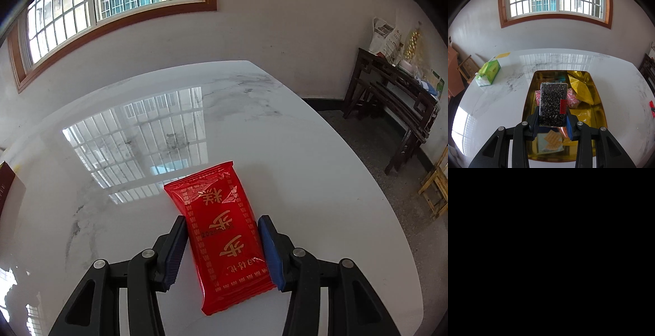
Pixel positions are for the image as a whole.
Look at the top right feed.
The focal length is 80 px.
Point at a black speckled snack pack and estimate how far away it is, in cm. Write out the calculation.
Position in the image: (552, 103)
Opposite edges: (552, 126), (554, 82)
Size in the image = sqrt((554 - 552)**2 + (126 - 82)**2) = 44 px
Real size ~ 5.5 cm
Depth = focal length * real size / size in the image = 80 * 5.5 / 44 = 10.0 cm
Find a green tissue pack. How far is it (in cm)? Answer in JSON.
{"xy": [488, 73], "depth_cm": 26.6}
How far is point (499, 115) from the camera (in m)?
0.194
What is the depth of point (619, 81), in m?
0.280
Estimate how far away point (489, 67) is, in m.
0.277
